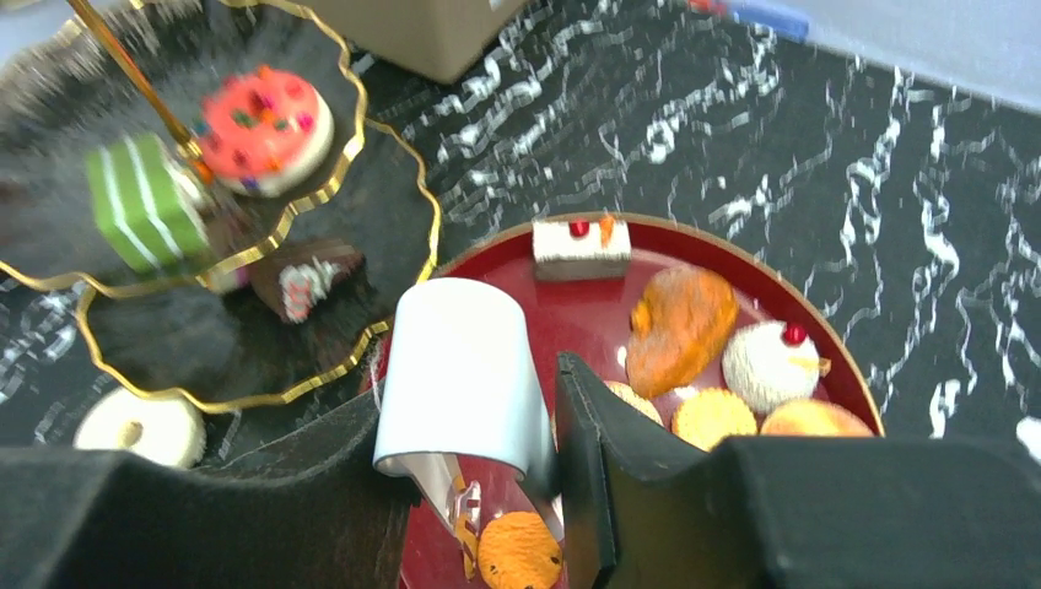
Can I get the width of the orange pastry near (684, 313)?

approx. 0.058 meters

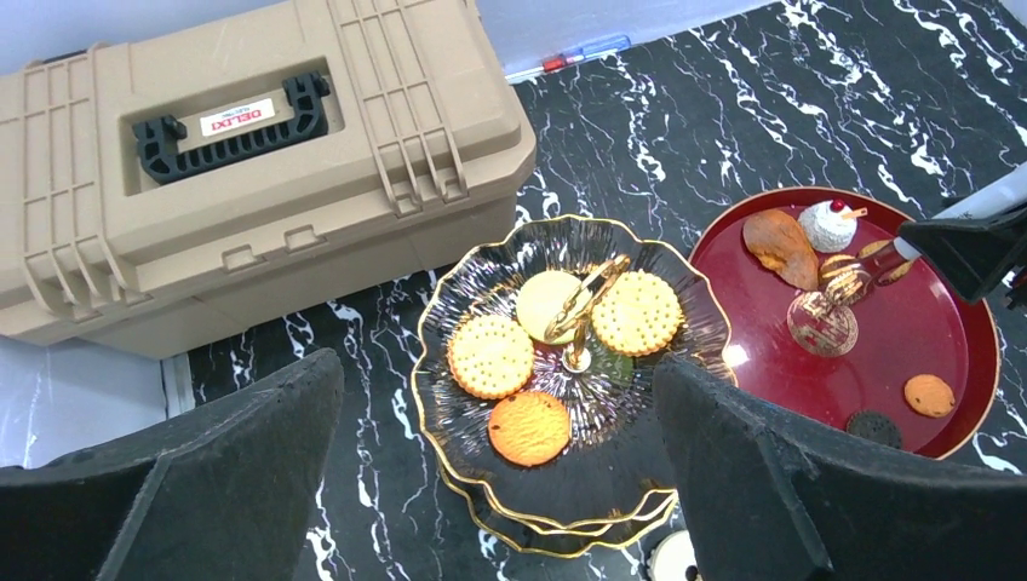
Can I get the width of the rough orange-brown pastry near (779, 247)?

approx. 0.053 meters

